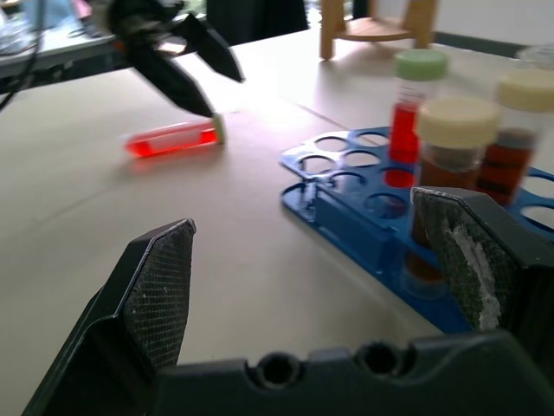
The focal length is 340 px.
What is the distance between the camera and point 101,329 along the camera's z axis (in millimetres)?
59

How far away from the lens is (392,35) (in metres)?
0.569

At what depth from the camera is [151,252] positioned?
74 mm

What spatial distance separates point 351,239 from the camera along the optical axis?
0.232 m

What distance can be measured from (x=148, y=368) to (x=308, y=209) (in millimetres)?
228

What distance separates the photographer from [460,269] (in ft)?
0.255

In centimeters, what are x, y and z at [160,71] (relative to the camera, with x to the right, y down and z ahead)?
(-9.5, -11.5, 28.8)

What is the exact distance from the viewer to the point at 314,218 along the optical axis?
0.263 meters

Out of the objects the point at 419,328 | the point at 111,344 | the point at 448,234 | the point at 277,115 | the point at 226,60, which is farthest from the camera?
the point at 277,115

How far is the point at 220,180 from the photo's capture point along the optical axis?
0.334m

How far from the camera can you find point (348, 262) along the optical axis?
0.799ft

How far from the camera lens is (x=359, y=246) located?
22.7 cm

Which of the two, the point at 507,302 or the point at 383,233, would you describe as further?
the point at 383,233

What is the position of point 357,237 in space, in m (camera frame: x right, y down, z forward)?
(0.056, 0.020, 0.224)

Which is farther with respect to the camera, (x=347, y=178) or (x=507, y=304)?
(x=347, y=178)

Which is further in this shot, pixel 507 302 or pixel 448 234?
pixel 448 234

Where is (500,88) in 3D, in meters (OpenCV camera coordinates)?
(0.123, -0.064, 0.182)

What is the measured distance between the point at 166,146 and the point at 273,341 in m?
0.258

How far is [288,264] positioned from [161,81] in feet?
0.618

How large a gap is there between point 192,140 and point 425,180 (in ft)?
0.904

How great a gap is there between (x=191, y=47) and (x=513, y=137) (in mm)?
263

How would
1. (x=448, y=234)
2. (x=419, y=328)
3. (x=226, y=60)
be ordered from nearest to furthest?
(x=448, y=234), (x=419, y=328), (x=226, y=60)

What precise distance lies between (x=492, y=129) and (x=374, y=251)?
0.094m
